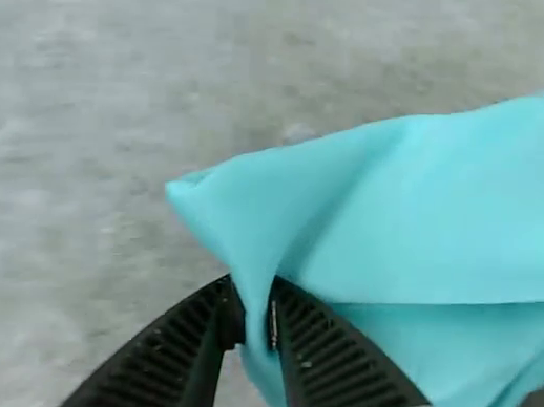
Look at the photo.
For the spot at (201,20) and the spot at (308,208), how much farther from the camera is the first? Roughly is fine. Tell me briefly.
=> The gap is 5 inches.
For the spot at (419,106) and the spot at (346,286), how much farther from the camera is the first? Roughly is fine. Tell me briefly.
=> The gap is 6 inches.
Based on this photo, what's the distance between the spot at (537,334) and the spot at (346,286)? Roughly is fine. Tell me briefly.
=> It's about 3 inches.
